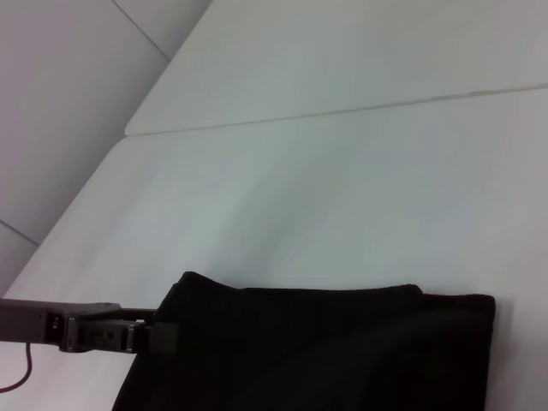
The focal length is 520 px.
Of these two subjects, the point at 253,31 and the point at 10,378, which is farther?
the point at 253,31

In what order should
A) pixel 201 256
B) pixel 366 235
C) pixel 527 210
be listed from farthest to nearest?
pixel 201 256 > pixel 366 235 > pixel 527 210

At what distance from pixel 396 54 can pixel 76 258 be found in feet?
1.48

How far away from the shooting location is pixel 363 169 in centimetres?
42.4

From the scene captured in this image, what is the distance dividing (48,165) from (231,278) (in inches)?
20.66

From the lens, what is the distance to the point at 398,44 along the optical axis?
0.50 m

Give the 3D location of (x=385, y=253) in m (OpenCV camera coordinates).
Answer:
(0.074, 0.032, 0.358)

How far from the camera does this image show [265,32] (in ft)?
2.36

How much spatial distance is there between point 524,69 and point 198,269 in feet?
1.03

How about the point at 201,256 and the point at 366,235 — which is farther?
the point at 201,256

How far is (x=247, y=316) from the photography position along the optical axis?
393 millimetres

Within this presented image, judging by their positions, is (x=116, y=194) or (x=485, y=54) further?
(x=116, y=194)

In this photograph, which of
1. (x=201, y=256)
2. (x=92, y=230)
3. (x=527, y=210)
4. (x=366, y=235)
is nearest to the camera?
(x=527, y=210)

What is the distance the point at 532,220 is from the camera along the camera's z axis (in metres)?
0.31

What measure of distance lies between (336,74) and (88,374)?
380 mm

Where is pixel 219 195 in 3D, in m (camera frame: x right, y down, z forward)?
(-0.062, -0.012, 0.537)

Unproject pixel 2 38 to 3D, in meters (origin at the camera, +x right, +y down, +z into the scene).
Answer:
(-0.404, -0.248, 0.766)

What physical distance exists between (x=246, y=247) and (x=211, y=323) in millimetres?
80

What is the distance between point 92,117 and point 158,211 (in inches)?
14.06

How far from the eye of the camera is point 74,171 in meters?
0.86

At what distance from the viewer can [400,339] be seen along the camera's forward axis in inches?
11.51

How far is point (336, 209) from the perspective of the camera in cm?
41.6

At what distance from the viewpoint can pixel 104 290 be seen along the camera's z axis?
0.56 meters
